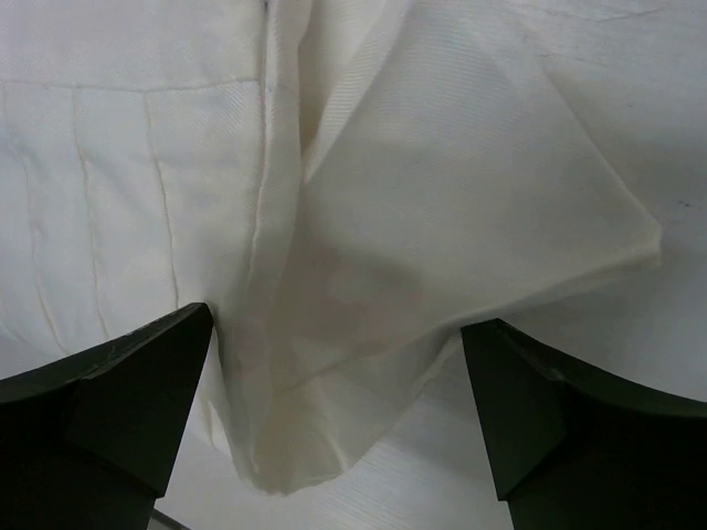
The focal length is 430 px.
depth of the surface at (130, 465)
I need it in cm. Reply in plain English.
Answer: It's roughly 10.0 centimetres from the lens.
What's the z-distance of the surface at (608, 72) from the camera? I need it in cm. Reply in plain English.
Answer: Estimated at 10.9 centimetres.
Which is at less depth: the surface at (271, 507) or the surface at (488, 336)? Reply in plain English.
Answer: Should be the surface at (488, 336).
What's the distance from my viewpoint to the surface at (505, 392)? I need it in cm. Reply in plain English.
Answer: Depth: 11.2 centimetres.
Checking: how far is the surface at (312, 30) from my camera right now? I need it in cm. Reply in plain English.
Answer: The camera is 13.1 centimetres from the surface at (312, 30).
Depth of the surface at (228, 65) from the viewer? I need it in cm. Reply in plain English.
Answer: Looks like 13.8 centimetres.
